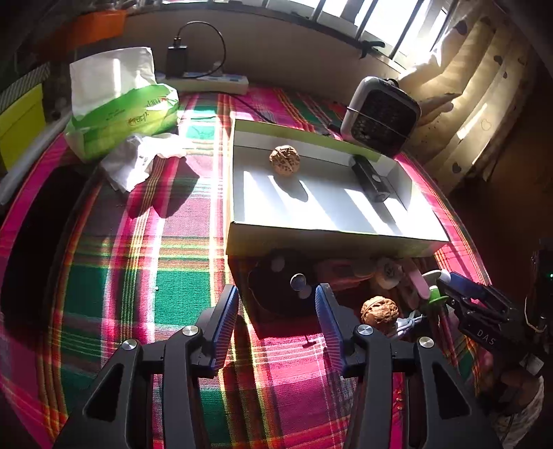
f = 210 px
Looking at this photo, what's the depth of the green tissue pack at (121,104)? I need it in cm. 16.0
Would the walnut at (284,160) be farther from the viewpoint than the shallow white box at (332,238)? Yes.
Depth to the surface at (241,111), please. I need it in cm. 28.8
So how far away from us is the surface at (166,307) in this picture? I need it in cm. 11.4
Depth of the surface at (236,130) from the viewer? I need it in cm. 21.0
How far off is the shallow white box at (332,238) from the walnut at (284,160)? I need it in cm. 9.7
